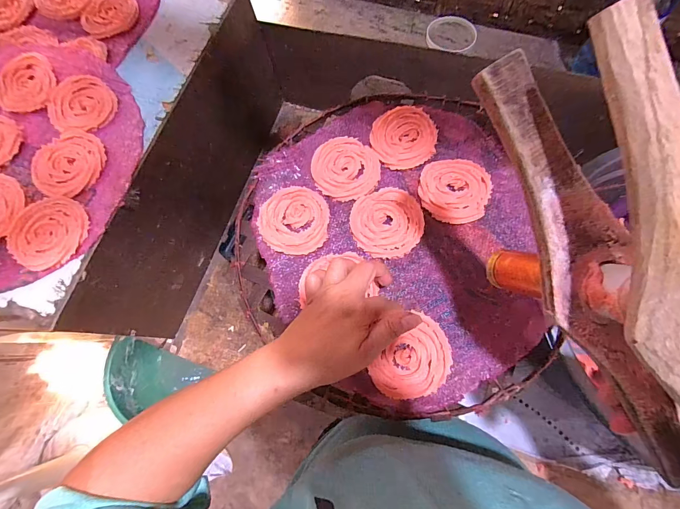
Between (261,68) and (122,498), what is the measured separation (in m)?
0.571

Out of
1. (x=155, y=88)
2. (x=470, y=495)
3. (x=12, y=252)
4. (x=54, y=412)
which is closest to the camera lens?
(x=470, y=495)

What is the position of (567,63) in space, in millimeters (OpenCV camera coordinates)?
(380, -320, 543)

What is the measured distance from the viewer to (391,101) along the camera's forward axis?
1.406 ft

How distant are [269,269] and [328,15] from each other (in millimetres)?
532

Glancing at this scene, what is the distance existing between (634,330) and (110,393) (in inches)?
56.46

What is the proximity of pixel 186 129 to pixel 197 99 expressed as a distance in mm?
45

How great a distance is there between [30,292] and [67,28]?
374mm

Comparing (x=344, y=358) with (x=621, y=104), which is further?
(x=344, y=358)

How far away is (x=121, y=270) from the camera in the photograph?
408 mm

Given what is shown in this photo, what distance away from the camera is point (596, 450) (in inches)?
18.25

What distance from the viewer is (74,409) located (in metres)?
1.294

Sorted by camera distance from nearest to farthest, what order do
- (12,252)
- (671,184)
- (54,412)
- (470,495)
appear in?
(671,184) → (470,495) → (12,252) → (54,412)

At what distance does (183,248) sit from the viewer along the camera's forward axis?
506mm

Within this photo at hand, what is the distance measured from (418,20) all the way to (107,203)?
0.607m

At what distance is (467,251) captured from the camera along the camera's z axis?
359mm

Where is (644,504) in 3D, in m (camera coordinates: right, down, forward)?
(0.413, 0.341, 0.442)

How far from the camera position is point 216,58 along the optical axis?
1.492 ft

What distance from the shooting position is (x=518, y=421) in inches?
19.13

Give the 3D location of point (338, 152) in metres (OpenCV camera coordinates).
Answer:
(-0.001, -0.127, 0.403)

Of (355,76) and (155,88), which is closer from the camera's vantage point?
(155,88)

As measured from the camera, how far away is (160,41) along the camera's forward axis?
44.6cm

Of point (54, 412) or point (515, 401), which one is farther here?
point (54, 412)
